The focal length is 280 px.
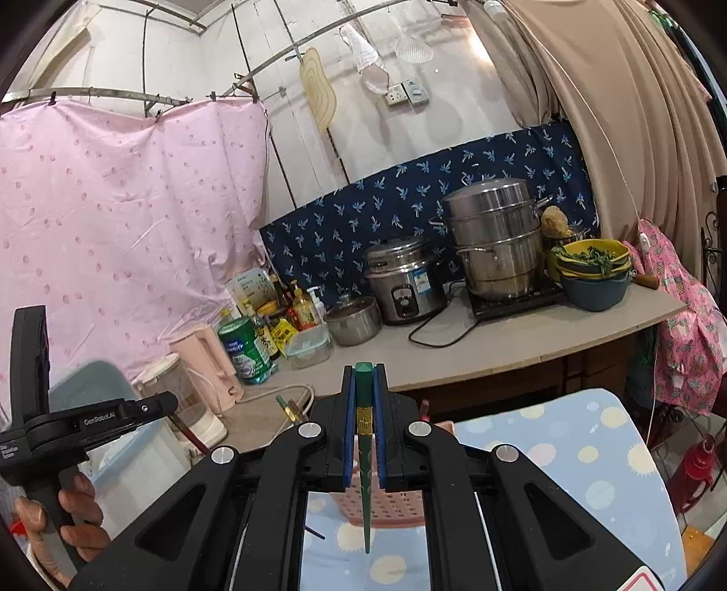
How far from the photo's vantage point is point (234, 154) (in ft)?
3.316

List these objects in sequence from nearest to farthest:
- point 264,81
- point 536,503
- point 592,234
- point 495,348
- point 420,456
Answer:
1. point 536,503
2. point 420,456
3. point 495,348
4. point 592,234
5. point 264,81

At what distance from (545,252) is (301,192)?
105.9 centimetres

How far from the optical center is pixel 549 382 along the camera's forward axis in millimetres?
651

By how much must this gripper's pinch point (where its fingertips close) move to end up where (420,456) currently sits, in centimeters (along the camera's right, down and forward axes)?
(1.4, 0.4, -6.3)

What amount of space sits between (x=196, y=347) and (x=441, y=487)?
0.761m

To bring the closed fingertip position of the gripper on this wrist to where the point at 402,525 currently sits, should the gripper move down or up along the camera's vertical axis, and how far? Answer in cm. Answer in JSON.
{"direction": "down", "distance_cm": 28.1}

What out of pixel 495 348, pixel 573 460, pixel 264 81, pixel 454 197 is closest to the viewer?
pixel 573 460

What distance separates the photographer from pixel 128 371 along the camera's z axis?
54.0cm

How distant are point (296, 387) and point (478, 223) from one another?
643mm

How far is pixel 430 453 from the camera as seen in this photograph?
0.062 m

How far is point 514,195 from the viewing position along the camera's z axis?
61.1 cm

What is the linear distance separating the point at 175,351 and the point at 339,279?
0.788 meters

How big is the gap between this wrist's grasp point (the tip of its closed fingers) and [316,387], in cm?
64.8

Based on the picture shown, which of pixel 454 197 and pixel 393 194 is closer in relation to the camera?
pixel 454 197

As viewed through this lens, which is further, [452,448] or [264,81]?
[264,81]

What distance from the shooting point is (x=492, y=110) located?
2.945 feet

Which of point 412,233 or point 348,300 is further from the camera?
point 412,233

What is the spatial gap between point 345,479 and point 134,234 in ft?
3.037

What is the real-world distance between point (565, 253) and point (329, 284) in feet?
3.228

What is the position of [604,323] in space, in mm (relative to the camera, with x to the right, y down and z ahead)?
(578, 43, 499)

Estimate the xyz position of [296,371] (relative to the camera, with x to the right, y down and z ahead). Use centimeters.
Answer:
(-22.5, 21.3, 87.8)

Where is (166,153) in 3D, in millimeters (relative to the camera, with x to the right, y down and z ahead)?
(-769, -585, 766)

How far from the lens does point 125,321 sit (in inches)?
22.37

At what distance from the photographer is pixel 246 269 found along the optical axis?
3.874 ft

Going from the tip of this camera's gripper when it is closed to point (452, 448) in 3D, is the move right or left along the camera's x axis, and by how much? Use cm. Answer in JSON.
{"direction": "right", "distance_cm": 2.1}

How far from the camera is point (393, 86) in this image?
0.926 metres
